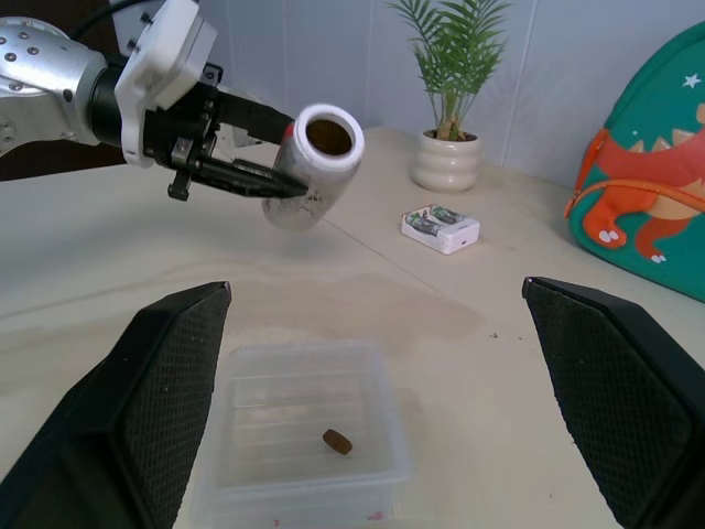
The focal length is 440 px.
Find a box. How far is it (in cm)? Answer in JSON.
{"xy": [436, 226], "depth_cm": 49.3}
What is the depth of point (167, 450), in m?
0.07
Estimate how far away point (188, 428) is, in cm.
7.5
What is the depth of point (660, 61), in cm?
44.9
